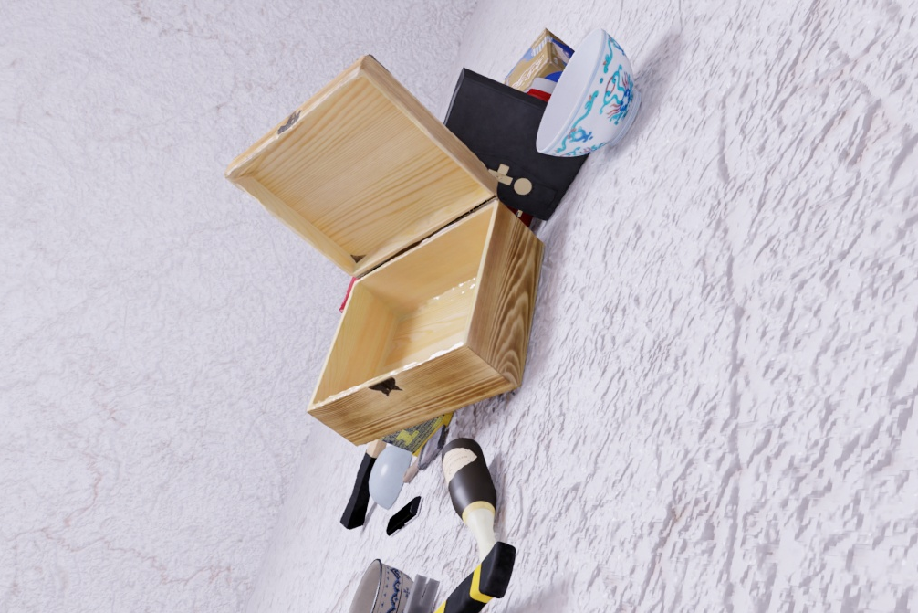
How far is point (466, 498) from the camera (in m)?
0.798
